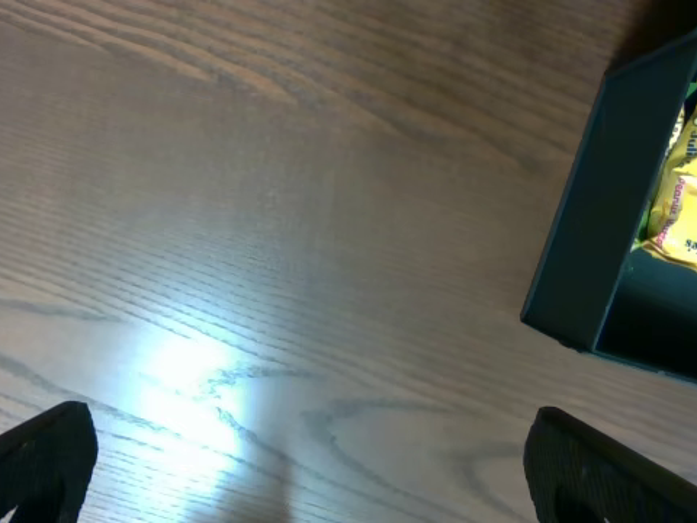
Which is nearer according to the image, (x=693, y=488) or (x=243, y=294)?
(x=693, y=488)

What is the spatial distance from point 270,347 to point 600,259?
220 millimetres

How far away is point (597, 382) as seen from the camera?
0.363 meters

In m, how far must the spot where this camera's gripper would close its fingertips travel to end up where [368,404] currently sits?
0.267

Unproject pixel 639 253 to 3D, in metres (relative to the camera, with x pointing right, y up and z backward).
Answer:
(0.206, 0.006, -0.353)

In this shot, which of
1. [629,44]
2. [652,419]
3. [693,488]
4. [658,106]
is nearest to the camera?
[693,488]

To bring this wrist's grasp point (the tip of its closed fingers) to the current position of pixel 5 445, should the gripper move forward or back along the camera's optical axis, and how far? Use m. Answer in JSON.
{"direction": "back", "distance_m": 0.027}

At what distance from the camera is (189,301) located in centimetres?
33.3

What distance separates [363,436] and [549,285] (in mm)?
170

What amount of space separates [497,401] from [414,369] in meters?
0.067

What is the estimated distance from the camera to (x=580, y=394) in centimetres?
36.3

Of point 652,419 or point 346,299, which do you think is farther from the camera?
point 652,419

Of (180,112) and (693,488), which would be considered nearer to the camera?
(693,488)

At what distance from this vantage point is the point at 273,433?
348mm

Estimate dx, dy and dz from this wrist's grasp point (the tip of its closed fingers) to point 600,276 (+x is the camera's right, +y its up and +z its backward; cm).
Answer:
(15.4, 2.5, -19.0)

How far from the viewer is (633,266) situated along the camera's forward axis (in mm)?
353

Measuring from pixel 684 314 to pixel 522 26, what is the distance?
236mm

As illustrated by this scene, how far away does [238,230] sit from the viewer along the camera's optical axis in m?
0.331

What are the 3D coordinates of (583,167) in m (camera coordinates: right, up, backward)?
(0.160, 0.064, -0.338)

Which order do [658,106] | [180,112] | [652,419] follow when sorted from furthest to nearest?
1. [652,419]
2. [180,112]
3. [658,106]

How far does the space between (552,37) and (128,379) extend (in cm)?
38.7

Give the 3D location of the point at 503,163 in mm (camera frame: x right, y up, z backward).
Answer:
(107, 69, -342)

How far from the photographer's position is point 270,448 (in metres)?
0.349

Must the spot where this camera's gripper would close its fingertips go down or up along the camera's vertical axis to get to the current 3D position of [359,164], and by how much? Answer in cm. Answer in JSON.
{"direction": "up", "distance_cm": 10.2}

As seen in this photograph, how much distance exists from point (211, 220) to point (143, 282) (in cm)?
6.8

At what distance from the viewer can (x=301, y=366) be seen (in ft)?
1.130

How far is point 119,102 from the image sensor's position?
1.036 feet
